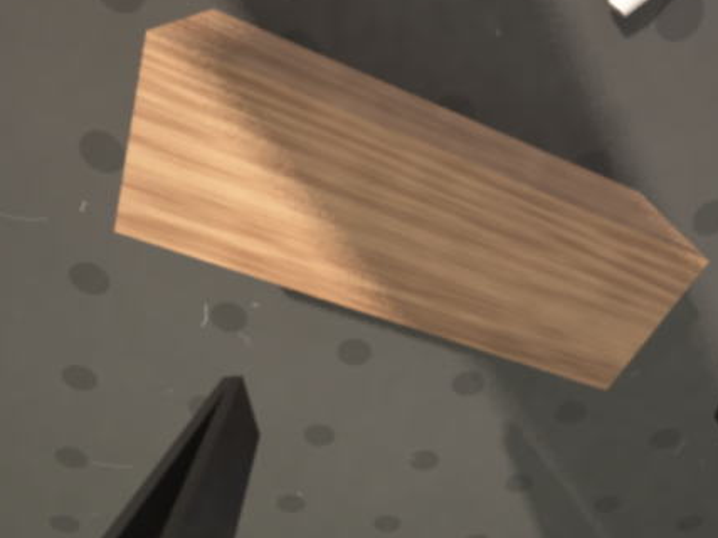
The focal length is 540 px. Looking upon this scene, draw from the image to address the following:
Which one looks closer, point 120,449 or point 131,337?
point 131,337

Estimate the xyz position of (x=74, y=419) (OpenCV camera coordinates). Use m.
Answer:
(-0.120, 0.065, 0.245)

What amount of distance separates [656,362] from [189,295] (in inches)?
7.46

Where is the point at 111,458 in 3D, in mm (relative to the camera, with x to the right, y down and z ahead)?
(-111, 86, 257)

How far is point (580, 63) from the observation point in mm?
159

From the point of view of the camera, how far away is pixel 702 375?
217mm

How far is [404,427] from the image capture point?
0.24 m

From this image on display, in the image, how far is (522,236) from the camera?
0.14 metres

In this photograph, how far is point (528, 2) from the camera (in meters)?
0.15

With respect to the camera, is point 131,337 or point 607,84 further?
point 131,337

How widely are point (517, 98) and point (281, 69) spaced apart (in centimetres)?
7.5

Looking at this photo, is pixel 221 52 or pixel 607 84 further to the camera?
pixel 607 84

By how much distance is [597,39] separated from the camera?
15.5cm

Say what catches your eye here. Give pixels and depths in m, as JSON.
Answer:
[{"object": "block", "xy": [390, 204], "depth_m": 0.133}]

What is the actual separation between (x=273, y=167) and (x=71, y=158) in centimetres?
9.1

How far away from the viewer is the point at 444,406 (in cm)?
23.2

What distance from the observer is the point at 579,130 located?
169 millimetres

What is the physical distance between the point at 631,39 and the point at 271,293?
0.15m
